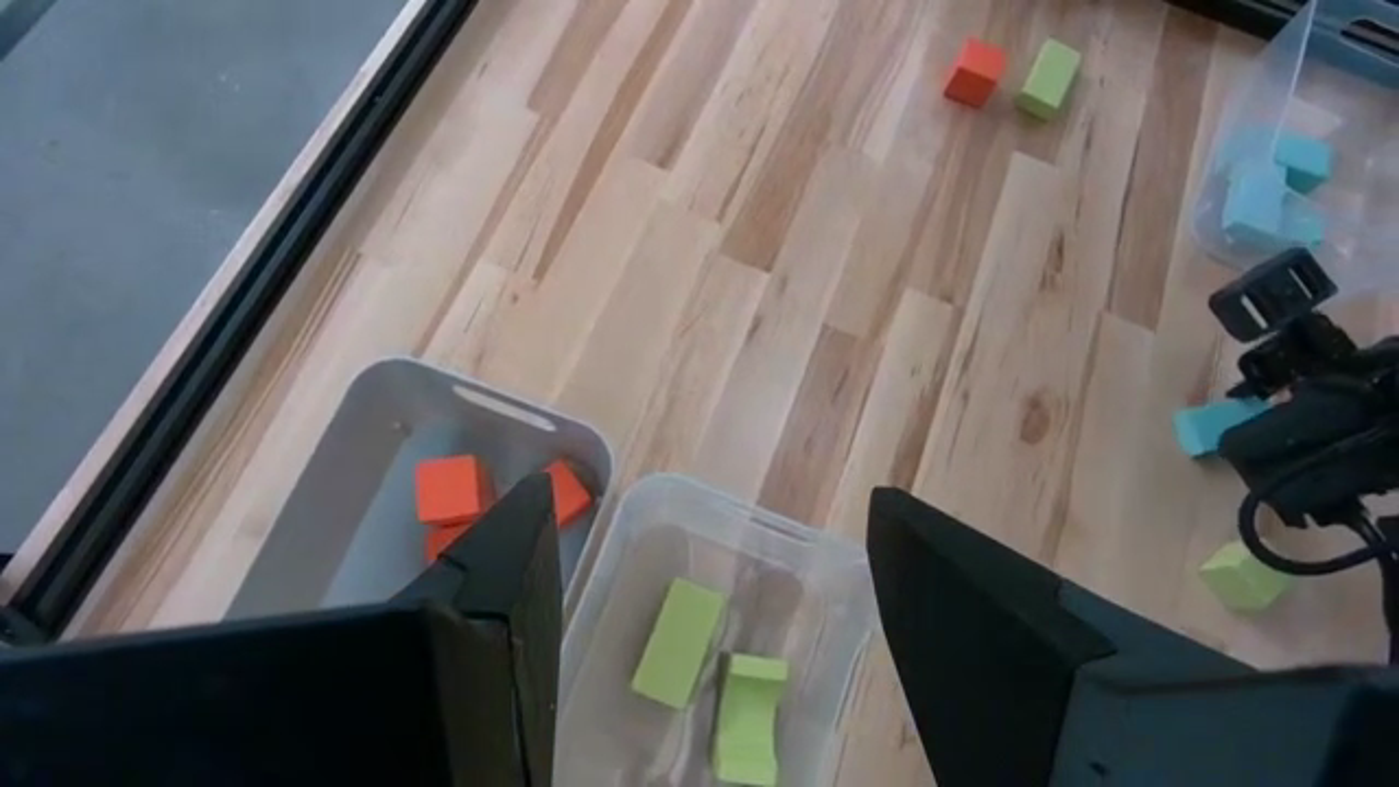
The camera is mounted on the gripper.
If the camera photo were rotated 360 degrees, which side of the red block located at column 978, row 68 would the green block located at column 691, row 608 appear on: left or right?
Left
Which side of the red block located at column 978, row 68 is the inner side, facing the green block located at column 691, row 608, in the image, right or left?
Left
